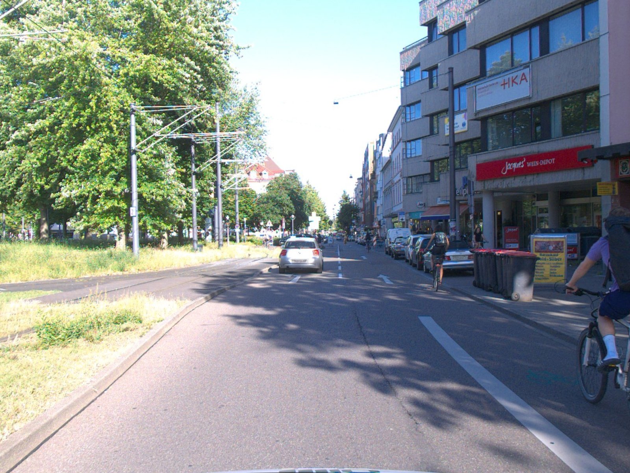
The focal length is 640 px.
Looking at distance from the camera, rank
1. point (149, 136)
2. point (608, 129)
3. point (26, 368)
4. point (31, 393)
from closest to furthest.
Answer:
point (31, 393) < point (26, 368) < point (608, 129) < point (149, 136)

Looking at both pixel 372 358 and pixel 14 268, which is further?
pixel 14 268

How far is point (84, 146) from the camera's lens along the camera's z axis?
31.5m

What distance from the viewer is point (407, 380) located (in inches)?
272

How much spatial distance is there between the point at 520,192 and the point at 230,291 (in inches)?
1083

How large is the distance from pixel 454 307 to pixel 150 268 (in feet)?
56.5

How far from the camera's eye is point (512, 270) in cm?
1484

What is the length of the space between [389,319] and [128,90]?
23.8 m

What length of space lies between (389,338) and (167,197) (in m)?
23.7

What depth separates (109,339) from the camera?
8.93 metres

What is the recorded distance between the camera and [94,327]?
922 centimetres

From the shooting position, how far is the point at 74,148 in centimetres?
3175

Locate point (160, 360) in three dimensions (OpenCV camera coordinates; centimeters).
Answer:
(-190, 145, 775)

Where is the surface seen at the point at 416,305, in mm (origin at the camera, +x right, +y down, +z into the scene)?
(2246, 1457, 14175)

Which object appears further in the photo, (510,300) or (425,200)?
(425,200)

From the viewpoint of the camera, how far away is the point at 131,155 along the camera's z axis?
104 feet

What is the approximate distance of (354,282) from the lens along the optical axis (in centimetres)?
2029

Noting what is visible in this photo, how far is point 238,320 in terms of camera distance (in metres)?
11.5

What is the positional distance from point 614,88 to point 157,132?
20181mm

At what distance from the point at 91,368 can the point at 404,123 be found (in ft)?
227

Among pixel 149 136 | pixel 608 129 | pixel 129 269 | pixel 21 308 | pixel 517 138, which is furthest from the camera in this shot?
pixel 517 138

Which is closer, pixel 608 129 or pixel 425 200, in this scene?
pixel 608 129

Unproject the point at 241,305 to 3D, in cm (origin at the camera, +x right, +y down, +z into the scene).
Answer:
(-164, 147, 1423)
